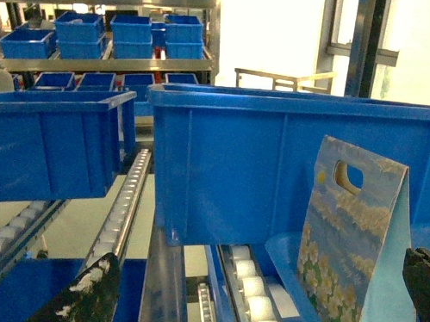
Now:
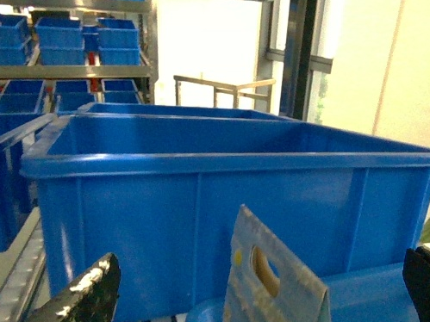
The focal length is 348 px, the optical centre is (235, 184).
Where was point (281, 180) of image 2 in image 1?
[355, 128]
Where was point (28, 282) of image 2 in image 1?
[123, 221]
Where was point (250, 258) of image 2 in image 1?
[333, 174]
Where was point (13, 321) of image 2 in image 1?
[117, 245]
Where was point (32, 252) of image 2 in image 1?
[123, 201]
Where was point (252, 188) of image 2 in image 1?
[330, 133]
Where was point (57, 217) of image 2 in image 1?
[170, 144]
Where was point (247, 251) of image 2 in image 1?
[331, 168]
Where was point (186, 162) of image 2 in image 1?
[276, 103]
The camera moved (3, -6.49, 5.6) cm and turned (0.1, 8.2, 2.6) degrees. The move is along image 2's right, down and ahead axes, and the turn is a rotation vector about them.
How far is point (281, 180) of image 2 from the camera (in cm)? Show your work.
In image 1: (355, 128)
Lens distortion: small
Corrected for the turn = (355, 128) rotated by (-0.1, -8.2, -2.6) degrees = (299, 127)
Shift in y = 127 - 180 = -53 px
Pixels from centre = 127 - 184 = -57 px
Depth = (focal length * move down - pixels from centre * move ahead) / shift = (348 * (-6.49) - (-57) * 5.6) / (-53) = (-2258.52 - (-319.2)) / (-53) = -1939.32 / (-53) = 36.6 cm
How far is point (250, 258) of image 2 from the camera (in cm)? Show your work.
In image 1: (333, 174)
Lens distortion: small
Corrected for the turn = (333, 174) rotated by (-0.1, -8.2, -2.6) degrees = (280, 172)
Shift in y = 172 - 258 = -86 px
Pixels from centre = 172 - 184 = -12 px
Depth = (focal length * move down - pixels from centre * move ahead) / shift = (348 * (-6.49) - (-12) * 5.6) / (-86) = (-2258.52 - (-67.2)) / (-86) = -2191.32 / (-86) = 25.5 cm
